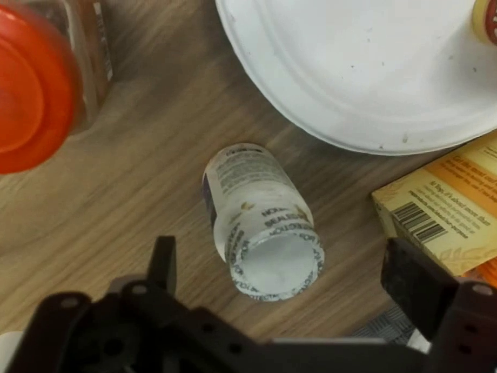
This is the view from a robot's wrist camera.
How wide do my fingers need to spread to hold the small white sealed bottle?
1.7 inches

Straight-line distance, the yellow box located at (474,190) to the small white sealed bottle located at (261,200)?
4.9 inches

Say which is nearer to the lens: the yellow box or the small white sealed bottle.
The small white sealed bottle

